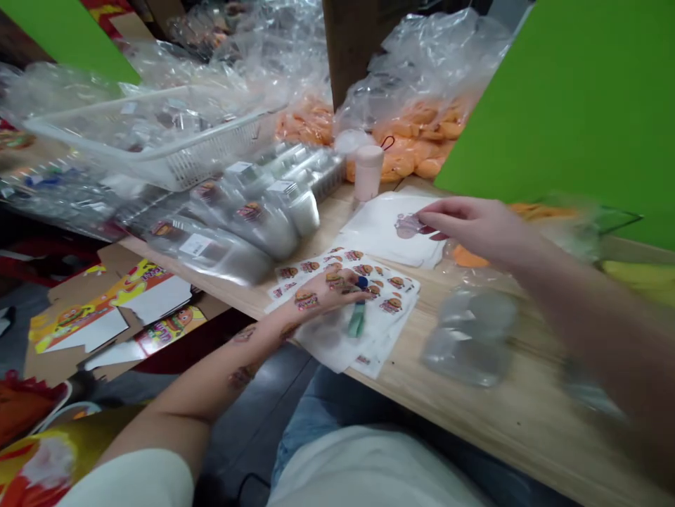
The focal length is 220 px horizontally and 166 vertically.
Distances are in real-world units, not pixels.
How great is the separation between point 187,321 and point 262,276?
27.4 cm

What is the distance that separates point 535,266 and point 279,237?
0.356 m

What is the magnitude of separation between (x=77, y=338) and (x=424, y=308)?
2.589 feet

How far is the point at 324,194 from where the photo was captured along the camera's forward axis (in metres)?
0.561

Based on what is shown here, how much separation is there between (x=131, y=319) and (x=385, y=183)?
2.554ft

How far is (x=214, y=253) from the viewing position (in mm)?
311

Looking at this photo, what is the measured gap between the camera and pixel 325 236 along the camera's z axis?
521 mm

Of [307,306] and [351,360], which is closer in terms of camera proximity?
[307,306]

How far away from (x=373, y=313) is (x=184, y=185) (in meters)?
0.522

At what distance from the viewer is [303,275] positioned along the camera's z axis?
0.448 m

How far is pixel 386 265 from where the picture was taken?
0.463 meters

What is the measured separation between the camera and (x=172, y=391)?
230 mm

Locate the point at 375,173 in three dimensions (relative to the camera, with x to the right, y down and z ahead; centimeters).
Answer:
(8.2, -23.8, 49.8)

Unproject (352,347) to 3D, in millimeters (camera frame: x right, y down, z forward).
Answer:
(24, 207, 371)

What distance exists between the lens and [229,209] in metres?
0.379

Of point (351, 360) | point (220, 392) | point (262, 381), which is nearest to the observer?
point (220, 392)

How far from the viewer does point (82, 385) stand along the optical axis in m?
1.005

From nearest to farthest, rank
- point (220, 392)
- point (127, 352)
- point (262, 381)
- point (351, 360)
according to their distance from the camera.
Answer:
1. point (220, 392)
2. point (351, 360)
3. point (127, 352)
4. point (262, 381)

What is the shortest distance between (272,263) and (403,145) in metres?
0.493

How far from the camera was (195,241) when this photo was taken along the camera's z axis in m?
0.303

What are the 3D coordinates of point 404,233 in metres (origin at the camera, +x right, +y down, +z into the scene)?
(0.078, -0.032, 0.270)
